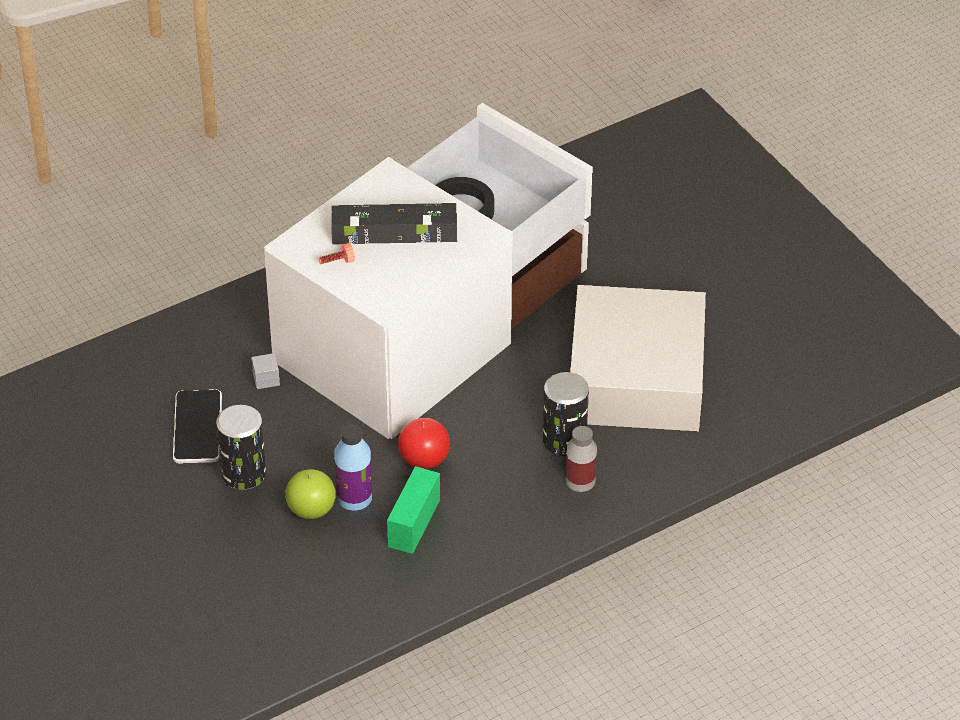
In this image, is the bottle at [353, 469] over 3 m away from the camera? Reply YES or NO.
YES
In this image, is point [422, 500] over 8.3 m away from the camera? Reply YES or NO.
NO
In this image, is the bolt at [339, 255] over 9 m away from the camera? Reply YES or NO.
NO
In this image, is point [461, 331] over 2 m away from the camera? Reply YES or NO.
YES
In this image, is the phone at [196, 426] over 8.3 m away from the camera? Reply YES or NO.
NO
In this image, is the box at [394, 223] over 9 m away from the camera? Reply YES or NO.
NO
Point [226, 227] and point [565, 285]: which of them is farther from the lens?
point [226, 227]
